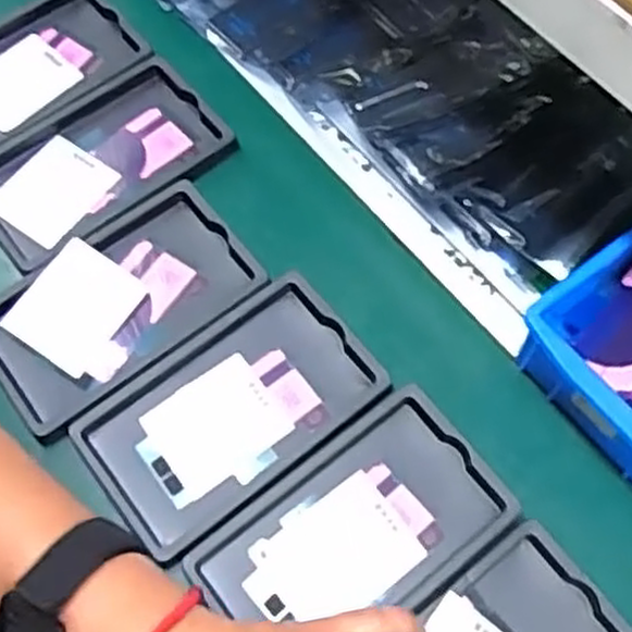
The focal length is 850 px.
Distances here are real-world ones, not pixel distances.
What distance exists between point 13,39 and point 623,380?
46.0 centimetres

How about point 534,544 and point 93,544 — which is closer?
point 93,544

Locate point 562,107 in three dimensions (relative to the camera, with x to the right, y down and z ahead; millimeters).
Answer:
(149, -126, 508)

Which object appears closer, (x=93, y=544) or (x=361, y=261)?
(x=93, y=544)

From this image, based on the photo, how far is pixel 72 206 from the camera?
0.533m

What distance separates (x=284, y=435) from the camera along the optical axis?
47.9cm

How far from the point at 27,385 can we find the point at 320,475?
17.3cm

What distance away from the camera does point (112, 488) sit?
18.10 inches

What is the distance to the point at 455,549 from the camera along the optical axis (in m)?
0.449

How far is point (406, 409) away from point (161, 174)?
218mm

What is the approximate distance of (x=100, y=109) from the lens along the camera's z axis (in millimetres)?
565

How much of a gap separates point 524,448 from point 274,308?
0.535 ft

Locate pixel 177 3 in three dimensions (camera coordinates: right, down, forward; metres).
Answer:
(-0.100, -0.227, 0.607)

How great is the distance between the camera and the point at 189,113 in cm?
56.6

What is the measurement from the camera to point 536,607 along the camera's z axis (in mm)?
440

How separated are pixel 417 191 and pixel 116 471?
0.805 feet

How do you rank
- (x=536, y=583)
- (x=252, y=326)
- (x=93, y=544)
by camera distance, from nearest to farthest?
(x=93, y=544) → (x=536, y=583) → (x=252, y=326)

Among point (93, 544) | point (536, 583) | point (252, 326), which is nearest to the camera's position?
point (93, 544)

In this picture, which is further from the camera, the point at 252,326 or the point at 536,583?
the point at 252,326

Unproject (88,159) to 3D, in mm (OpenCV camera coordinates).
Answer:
(-148, -102, 549)

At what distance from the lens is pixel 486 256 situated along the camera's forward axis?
0.529m

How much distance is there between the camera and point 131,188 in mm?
540

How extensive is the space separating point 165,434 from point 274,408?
0.062 metres
